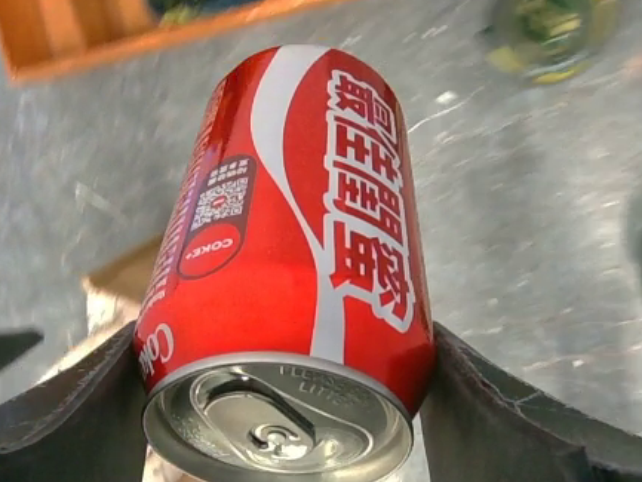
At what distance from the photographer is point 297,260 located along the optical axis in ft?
0.341

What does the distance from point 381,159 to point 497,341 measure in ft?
1.218

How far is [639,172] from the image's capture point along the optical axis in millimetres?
401

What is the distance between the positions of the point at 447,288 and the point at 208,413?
1.256 ft

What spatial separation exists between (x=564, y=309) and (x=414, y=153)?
164 millimetres

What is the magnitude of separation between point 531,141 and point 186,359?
1.221 feet

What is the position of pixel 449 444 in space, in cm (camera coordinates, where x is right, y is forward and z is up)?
(2.6, 11.4, -4.0)

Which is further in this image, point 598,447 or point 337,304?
point 337,304

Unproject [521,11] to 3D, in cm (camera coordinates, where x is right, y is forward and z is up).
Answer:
(13.2, 39.6, 15.1)

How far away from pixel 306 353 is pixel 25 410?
0.045 meters

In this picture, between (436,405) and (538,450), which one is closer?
(538,450)

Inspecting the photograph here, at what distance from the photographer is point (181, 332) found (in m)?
0.102

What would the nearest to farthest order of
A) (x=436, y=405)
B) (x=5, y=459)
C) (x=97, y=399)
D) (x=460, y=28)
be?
(x=5, y=459), (x=97, y=399), (x=436, y=405), (x=460, y=28)

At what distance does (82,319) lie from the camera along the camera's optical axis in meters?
0.624

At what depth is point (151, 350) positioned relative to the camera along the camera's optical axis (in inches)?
4.21

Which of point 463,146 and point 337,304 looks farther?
point 463,146

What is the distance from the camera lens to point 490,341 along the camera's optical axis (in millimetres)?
471

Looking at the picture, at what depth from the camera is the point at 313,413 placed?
10.8 centimetres

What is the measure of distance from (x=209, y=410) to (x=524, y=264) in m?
0.380

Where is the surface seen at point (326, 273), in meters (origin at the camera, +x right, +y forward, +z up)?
(0.001, 0.103, -0.006)

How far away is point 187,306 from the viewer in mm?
104

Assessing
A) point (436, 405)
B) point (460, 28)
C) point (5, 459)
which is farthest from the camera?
point (460, 28)

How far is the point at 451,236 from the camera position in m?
0.457
